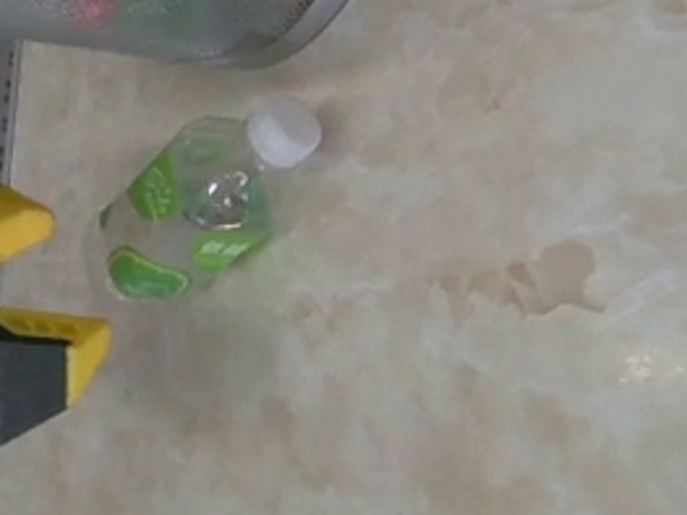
### In a left-right flipped copy of this picture, which side would the green label at (139, 278) be on relative to the white cap at (286, 134), left or right?
right

### Could the gripper sweep through the whole left half of the photo and hit the bottle at (197, 213)?
yes

### Would recording the width of the white cap at (286, 134) in place of the width of the bottle at (197, 213) overestimate or underestimate the true width of the bottle at (197, 213)?
underestimate

### Pushing a blind up over this picture from the bottom, which disappears first: the white cap at (286, 134) or the bottle at (197, 213)?
the bottle

### If you sort the white cap at (286, 134) and the green label at (139, 278) by x ascending, which is at index 0, the white cap at (286, 134) or the green label at (139, 278)?
the green label

### Claim one says the bottle at (197, 213) is the smaller object; claim two says the white cap at (286, 134) is the smaller object. Which is wrong, claim two or claim one?
claim one

